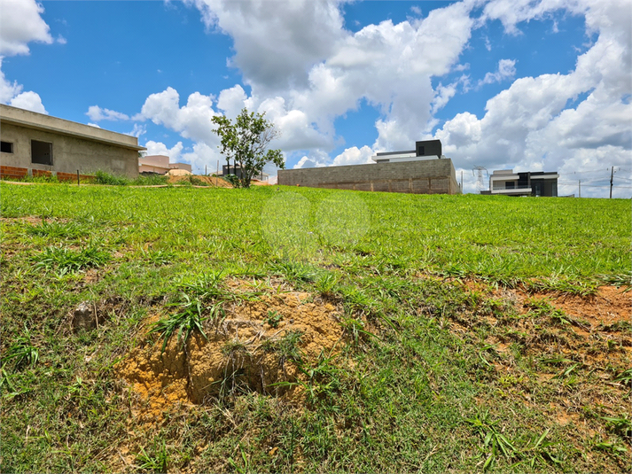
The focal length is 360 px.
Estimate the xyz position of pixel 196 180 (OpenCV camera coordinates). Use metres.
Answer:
(-8.34, -3.95, 24.75)

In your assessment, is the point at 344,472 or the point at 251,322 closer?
the point at 344,472

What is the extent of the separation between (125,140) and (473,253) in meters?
25.1

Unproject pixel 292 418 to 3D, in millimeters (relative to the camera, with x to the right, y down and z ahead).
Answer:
(-155, 1220, 2385)

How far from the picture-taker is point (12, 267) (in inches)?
140

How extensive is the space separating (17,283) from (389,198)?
10549mm

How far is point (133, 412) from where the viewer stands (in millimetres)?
2488

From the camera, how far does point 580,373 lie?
2.76 m

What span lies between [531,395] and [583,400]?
1.20ft

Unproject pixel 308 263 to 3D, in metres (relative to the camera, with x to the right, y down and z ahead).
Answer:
(-0.09, 0.29, 3.87)

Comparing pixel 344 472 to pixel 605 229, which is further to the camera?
pixel 605 229

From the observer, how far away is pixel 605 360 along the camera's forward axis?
2.82m

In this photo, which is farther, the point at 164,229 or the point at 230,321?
the point at 164,229

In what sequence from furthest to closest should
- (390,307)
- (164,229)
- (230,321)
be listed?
(164,229) > (390,307) > (230,321)

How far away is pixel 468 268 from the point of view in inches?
152

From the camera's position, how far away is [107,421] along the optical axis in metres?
2.47

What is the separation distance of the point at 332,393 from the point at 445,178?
2451 cm

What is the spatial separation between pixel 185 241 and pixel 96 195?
18.1ft

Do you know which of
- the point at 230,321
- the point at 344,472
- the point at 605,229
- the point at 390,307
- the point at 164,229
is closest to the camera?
the point at 344,472

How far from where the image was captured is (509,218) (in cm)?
827

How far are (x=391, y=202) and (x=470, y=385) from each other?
858 cm

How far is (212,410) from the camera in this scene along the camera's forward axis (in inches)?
96.2

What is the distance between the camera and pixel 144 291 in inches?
124
